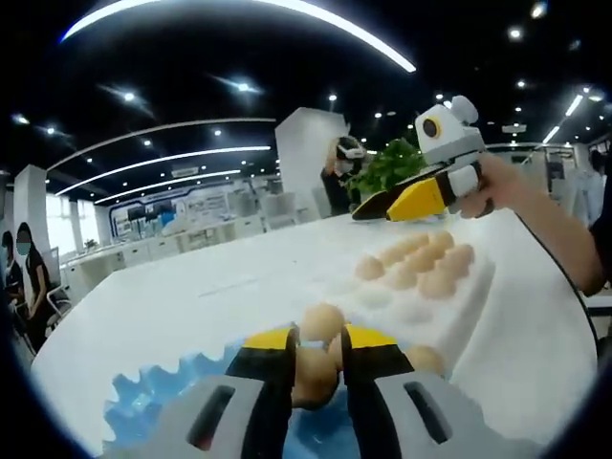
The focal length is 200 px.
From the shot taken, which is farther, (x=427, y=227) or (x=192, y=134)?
(x=192, y=134)

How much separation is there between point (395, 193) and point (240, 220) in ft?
8.847

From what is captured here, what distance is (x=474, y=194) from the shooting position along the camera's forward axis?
17.6 centimetres

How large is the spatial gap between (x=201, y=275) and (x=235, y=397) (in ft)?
1.682

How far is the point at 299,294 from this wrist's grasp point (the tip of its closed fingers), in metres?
0.203

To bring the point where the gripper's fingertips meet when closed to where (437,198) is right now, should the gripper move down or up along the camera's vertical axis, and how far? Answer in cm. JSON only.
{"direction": "up", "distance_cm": 7.8}

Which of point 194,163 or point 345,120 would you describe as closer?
point 345,120

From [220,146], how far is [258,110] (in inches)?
61.98

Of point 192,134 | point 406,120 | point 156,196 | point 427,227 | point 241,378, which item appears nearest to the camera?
point 241,378

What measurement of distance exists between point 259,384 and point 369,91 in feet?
13.597

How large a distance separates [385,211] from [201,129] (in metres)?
4.537

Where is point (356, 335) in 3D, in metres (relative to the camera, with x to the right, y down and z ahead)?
(0.023, 0.054, 0.096)

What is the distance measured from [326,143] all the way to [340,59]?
1.585 meters

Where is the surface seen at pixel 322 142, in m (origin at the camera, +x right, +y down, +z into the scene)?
(0.165, -1.612, 3.390)

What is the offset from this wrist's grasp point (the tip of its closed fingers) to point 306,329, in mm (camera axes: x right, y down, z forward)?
(-3, 32, 36)

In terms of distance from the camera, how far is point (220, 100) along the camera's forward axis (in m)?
2.737

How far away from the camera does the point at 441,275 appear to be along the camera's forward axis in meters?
0.193

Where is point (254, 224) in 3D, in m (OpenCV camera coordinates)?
(-0.819, -0.120, 2.749)

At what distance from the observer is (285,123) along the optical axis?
358.9 centimetres

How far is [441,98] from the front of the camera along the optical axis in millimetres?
2841

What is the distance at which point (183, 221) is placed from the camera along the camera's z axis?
2.529 m

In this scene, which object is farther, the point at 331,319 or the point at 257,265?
the point at 257,265

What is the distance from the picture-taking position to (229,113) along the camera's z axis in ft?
10.408

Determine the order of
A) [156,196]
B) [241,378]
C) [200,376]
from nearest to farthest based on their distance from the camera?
[241,378]
[200,376]
[156,196]

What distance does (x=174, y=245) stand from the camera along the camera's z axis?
2.106 metres

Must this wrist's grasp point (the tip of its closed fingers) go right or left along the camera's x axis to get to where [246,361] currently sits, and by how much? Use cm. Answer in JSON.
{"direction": "left", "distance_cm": 2.7}

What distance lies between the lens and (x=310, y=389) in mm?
94
